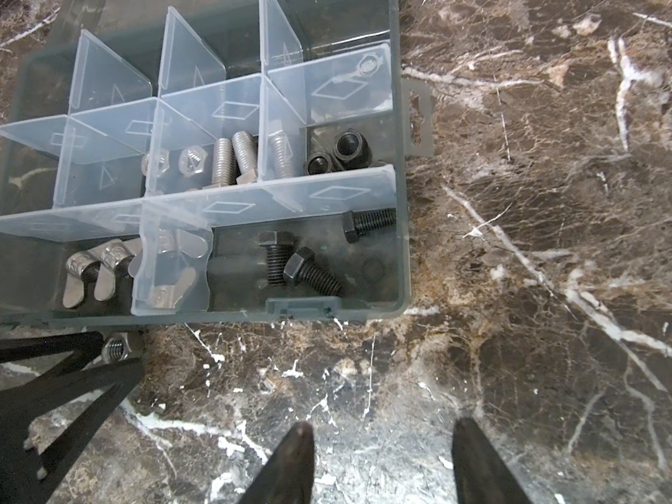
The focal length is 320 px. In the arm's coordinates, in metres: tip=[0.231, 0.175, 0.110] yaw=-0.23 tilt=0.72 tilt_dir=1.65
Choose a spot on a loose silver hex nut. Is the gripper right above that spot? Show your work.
Loose silver hex nut: pixel (117, 350)
Spot straight below the gripper: (425, 382)
Error right in the picture ~ -0.220 m
Error up in the picture ~ 0.014 m
Picture right, in the arm's axes = (cos(yaw), sin(yaw)) = (cos(-0.23), sin(-0.23)) = (0.974, -0.228)
Picture up, in the arm's axes = (-sin(yaw), cos(yaw)) = (0.228, 0.974)
Move = error right * picture right + error up * picture up = -0.220 * (0.974, -0.228) + 0.014 * (0.228, 0.974) = (-0.211, 0.064) m
Target = tip + move = (0.231, 0.175) + (-0.211, 0.064) = (0.020, 0.239) m
Length of the move = sqrt((-0.211)**2 + 0.064**2) = 0.220 m
Lined up (within 0.02 m)? 0.220 >= 0.02, so no
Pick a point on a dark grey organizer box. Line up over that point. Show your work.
Dark grey organizer box: pixel (397, 178)
Spot straight below the gripper: (425, 382)
Error right in the picture ~ -0.005 m
Error up in the picture ~ 0.099 m
Picture right, in the arm's axes = (cos(yaw), sin(yaw)) = (cos(-0.23), sin(-0.23)) = (0.974, -0.228)
Picture up, in the arm's axes = (-sin(yaw), cos(yaw)) = (0.228, 0.974)
Move = error right * picture right + error up * picture up = -0.005 * (0.974, -0.228) + 0.099 * (0.228, 0.974) = (0.018, 0.098) m
Target = tip + move = (0.231, 0.175) + (0.018, 0.098) = (0.249, 0.273) m
Length of the move = sqrt(0.018**2 + 0.098**2) = 0.100 m
Lined up before moving (within 0.02 m)? 0.100 >= 0.02, so no
